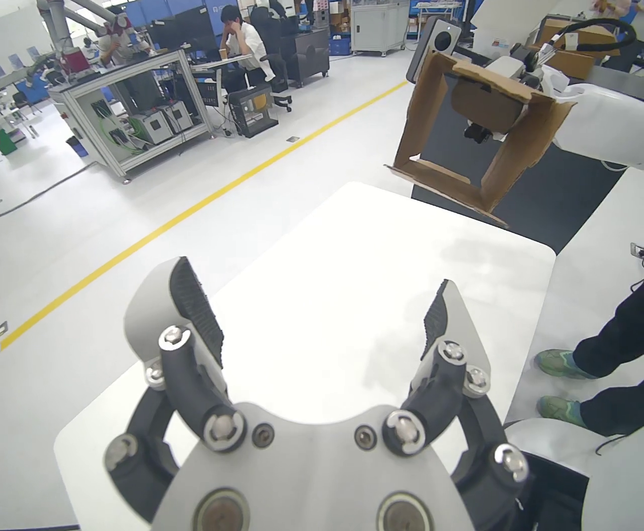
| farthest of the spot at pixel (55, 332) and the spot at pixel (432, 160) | The spot at pixel (55, 332) |
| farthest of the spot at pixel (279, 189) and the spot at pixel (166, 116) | The spot at pixel (166, 116) |
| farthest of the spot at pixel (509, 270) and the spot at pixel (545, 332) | The spot at pixel (545, 332) |
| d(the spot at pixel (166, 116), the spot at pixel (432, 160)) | 2.71 meters |
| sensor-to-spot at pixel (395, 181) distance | 1.95 meters |
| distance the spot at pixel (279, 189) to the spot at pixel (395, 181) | 0.96 meters |
